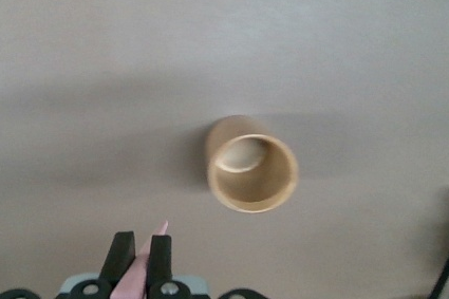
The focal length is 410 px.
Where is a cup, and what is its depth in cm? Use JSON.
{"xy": [253, 167], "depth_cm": 50.2}
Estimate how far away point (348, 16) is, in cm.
48.8
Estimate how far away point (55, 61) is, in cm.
51.4
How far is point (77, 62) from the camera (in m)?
0.513
